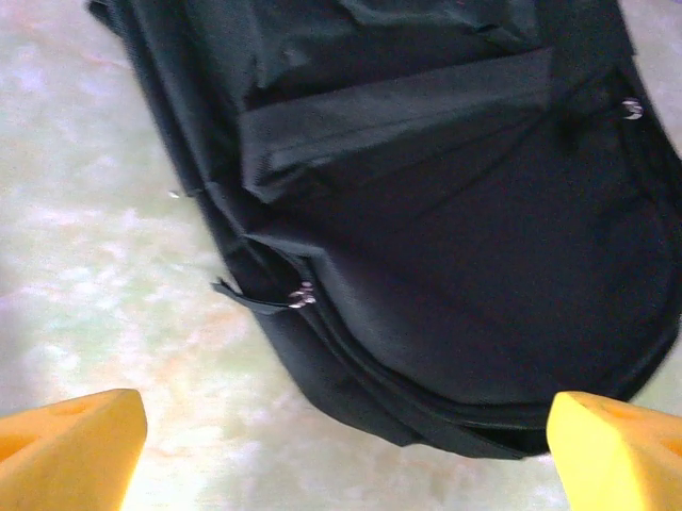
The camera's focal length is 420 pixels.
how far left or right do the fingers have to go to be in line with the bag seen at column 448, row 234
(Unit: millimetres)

right: 64 mm

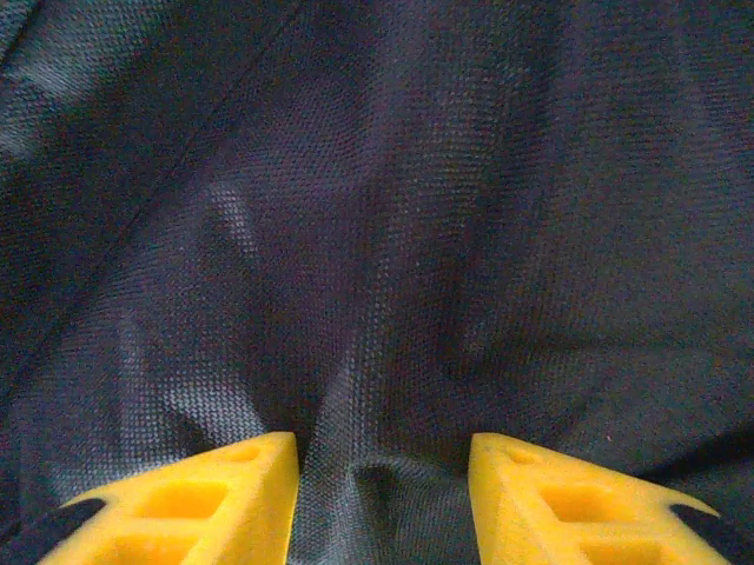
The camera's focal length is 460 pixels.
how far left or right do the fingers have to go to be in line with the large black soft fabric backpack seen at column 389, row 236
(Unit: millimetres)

right: 1 mm

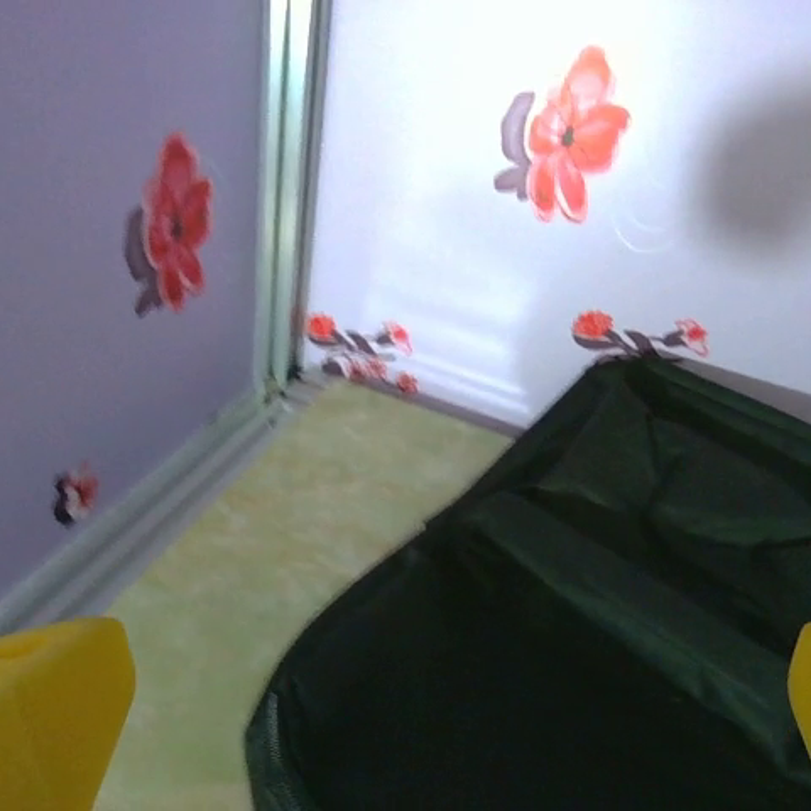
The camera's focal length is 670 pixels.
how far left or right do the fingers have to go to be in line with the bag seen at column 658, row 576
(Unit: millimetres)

right: 106 mm

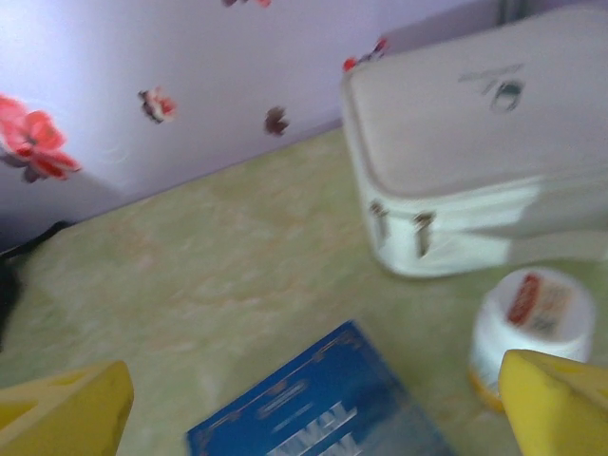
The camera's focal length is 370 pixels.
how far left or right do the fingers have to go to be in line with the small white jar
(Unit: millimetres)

right: 99 mm

